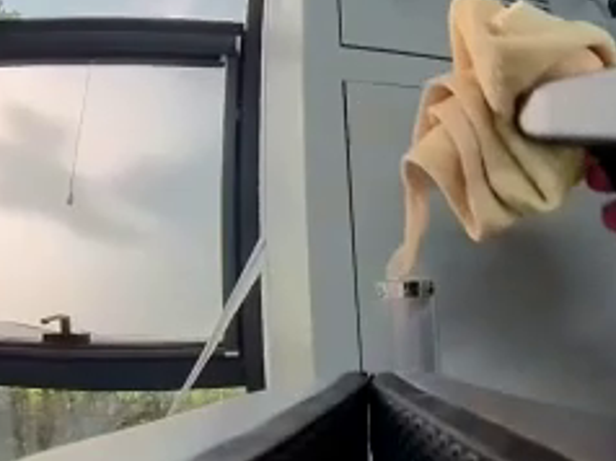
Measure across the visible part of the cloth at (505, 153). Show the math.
True size ≈ 8.7 cm
Edge pixels: (415, 127), (584, 176)
Apparent size = √((584 − 415)² + (176 − 127)²) = 176 px
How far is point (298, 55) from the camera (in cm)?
28.5
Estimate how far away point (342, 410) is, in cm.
9.3
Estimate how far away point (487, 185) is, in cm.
17.6
